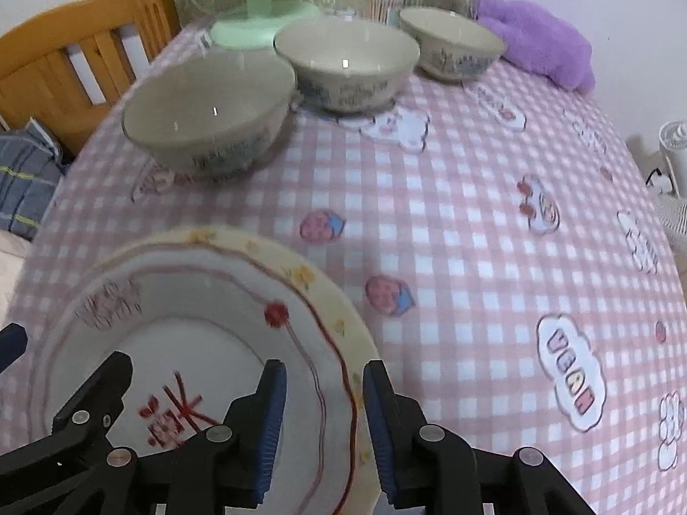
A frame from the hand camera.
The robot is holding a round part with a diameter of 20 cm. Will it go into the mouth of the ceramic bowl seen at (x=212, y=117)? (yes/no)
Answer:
no
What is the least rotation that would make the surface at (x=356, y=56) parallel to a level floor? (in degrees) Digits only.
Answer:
50
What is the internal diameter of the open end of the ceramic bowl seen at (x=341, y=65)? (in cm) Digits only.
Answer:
12
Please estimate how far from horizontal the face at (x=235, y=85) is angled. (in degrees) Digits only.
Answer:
52
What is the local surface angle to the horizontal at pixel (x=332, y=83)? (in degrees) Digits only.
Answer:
74
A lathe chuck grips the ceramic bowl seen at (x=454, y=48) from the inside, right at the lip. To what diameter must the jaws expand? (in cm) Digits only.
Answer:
11
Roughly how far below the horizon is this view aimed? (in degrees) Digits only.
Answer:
62
